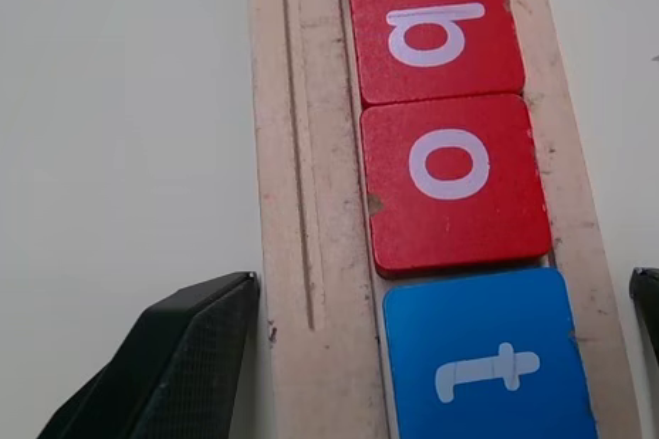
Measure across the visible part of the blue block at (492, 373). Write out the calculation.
Real size ≈ 2.9 cm
Edges: (394, 388), (579, 360)
Size in the image = √((579 - 394)² + (388 - 360)²) = 187 px
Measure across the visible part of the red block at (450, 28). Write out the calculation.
Real size ≈ 3.0 cm
Edges: (355, 38), (513, 22)
Size in the image = √((513 - 355)² + (38 - 22)²) = 159 px
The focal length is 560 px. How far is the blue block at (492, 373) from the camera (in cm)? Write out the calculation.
Distance from the camera = focal length · real size / size in the image = 560 · 2.9 / 187 = 8.7 cm
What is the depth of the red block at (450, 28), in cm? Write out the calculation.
Distance from the camera = focal length · real size / size in the image = 560 · 3.0 / 159 = 10.6 cm
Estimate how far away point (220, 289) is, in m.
0.09
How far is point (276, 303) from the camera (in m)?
0.10
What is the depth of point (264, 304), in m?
0.11
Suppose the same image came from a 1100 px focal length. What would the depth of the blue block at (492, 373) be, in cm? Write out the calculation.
Distance from the camera = focal length · real size / size in the image = 1100 · 2.9 / 187 = 17.1 cm
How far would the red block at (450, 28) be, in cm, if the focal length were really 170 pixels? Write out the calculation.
Distance from the camera = focal length · real size / size in the image = 170 · 3.0 / 159 = 3.2 cm
